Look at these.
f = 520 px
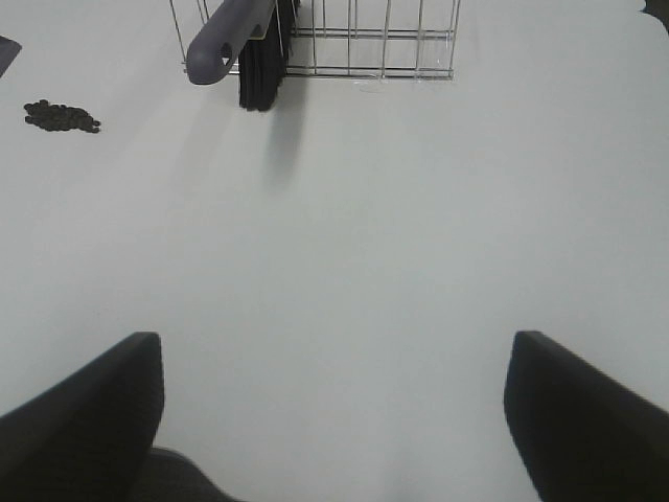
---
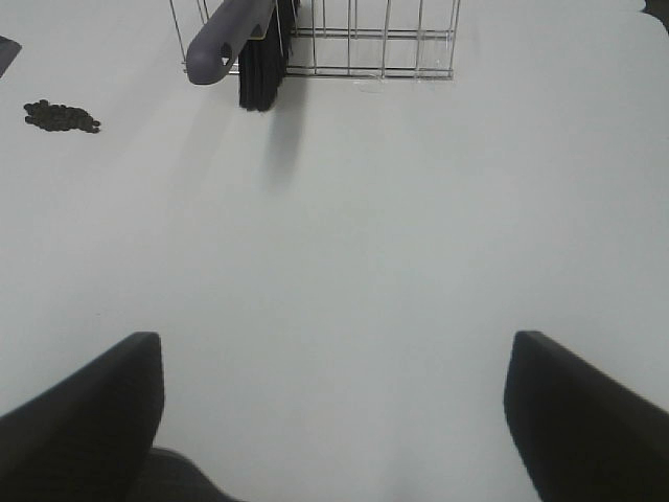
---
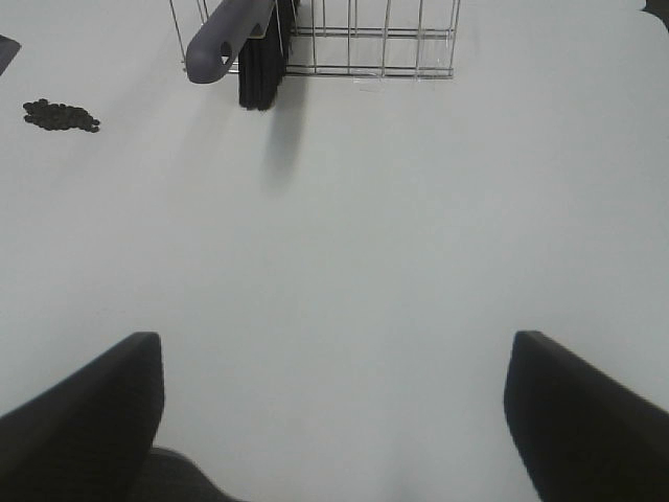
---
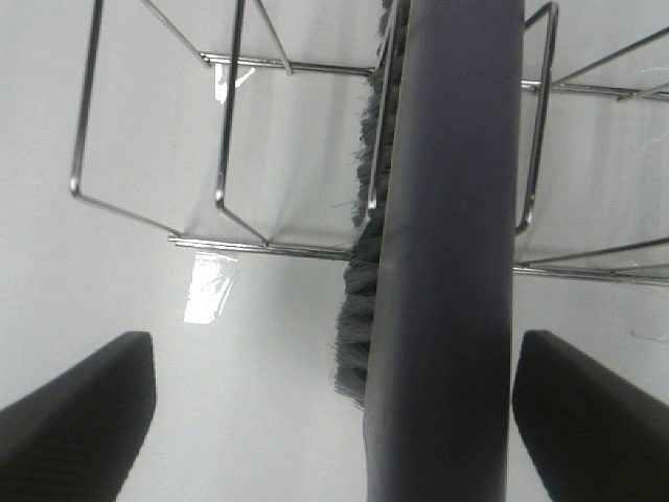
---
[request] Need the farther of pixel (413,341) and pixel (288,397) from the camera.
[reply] Pixel (288,397).
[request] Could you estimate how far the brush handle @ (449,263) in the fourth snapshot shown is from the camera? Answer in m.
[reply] 0.114 m.
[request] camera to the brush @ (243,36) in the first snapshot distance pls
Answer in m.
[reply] 0.431 m.
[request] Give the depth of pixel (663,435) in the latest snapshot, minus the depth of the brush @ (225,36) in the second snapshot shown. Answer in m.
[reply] -0.321 m.
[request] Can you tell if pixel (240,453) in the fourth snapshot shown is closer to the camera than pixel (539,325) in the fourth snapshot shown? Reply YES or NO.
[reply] YES.
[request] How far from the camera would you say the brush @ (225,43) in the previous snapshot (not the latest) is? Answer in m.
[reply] 0.398 m.
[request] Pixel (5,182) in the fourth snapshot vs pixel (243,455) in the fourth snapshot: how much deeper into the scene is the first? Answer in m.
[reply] 0.162 m.
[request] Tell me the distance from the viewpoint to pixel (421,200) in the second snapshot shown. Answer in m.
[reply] 0.466 m.
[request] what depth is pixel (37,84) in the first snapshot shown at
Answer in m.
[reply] 0.588 m.
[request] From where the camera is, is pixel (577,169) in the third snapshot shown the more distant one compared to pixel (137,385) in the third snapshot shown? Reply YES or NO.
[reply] YES.
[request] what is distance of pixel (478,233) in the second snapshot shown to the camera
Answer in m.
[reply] 0.442 m.
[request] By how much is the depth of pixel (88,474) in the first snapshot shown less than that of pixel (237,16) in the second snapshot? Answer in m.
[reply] 0.340 m.
